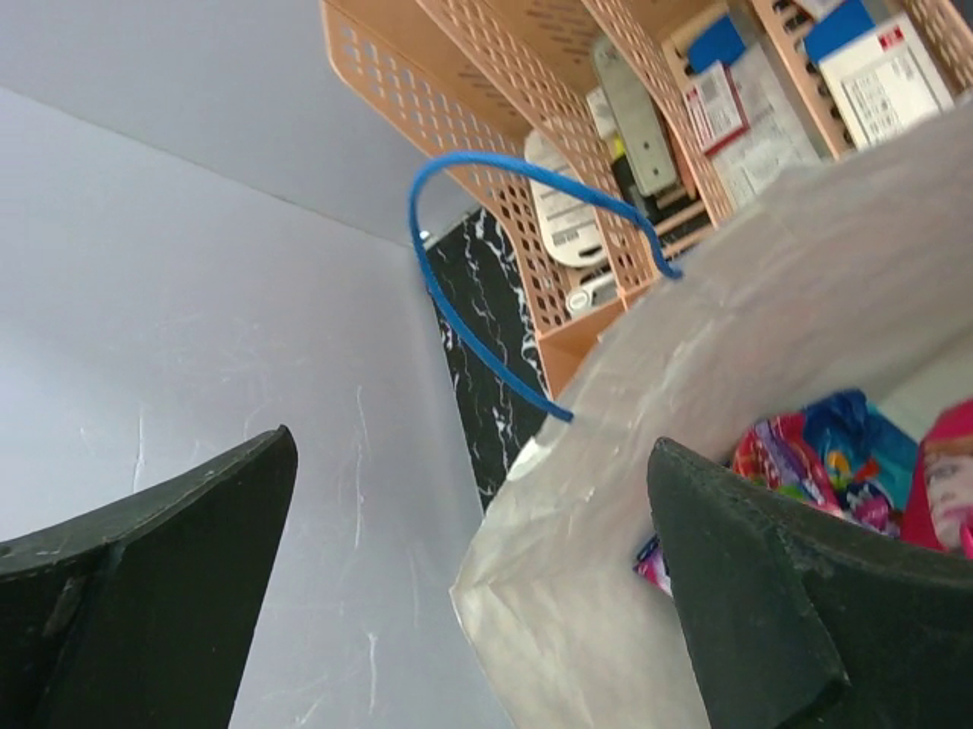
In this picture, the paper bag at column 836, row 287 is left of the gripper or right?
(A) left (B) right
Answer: B
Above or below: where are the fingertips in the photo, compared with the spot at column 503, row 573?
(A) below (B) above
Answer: B
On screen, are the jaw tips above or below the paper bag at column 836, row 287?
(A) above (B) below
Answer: B
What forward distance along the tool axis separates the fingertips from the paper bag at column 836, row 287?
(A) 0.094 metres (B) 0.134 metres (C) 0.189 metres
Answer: B
